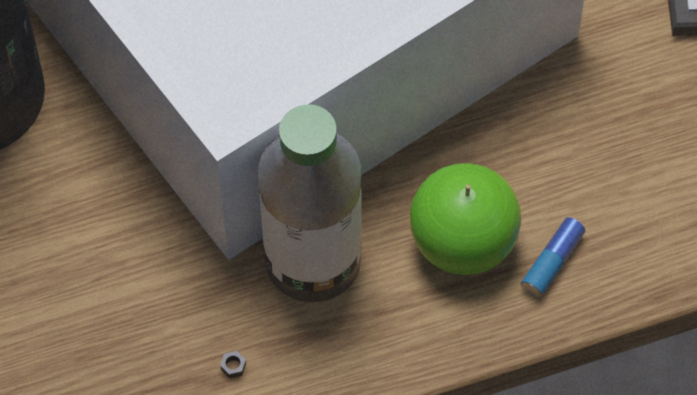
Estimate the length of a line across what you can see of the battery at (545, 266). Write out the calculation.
Actual span: about 5.2 cm
Edges: (528, 293), (577, 221)
Span in the image = sqrt((577 - 528)^2 + (293 - 221)^2) = 87 px
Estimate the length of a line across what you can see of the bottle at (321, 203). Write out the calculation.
Actual span: about 5.5 cm
Edges: (260, 203), (361, 203)
Span in the image = 361 - 260 = 101 px
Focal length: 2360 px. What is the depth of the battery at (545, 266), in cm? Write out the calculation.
Distance = focal length * actual span / span in the image = 2360 * 5.2 / 87 = 141.1 cm
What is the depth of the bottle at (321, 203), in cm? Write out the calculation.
Distance = focal length * actual span / span in the image = 2360 * 5.5 / 101 = 128.5 cm
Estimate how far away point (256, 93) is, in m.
1.422
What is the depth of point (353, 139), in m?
1.355
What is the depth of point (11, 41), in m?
1.332
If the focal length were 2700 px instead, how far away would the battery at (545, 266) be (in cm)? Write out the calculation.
Distance = focal length * actual span / span in the image = 2700 * 5.2 / 87 = 161.4 cm
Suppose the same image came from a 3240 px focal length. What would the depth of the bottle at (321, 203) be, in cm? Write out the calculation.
Distance = focal length * actual span / span in the image = 3240 * 5.5 / 101 = 176.4 cm
